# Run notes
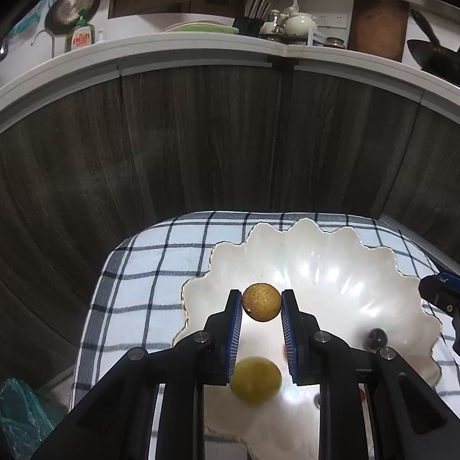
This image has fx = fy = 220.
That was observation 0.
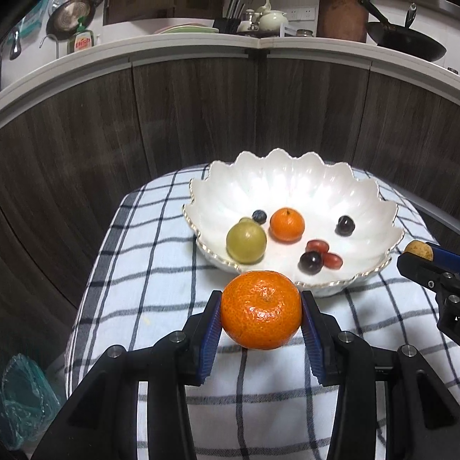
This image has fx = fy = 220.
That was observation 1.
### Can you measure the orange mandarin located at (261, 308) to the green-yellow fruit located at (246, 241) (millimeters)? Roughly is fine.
Around 142 millimetres.

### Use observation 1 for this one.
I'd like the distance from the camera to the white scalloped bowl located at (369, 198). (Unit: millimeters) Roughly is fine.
About 304 millimetres from the camera.

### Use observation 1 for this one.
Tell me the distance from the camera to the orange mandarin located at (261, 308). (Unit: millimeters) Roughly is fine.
Looks like 98 millimetres.

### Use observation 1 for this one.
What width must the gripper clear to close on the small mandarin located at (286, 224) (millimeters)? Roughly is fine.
Something like 46 millimetres.

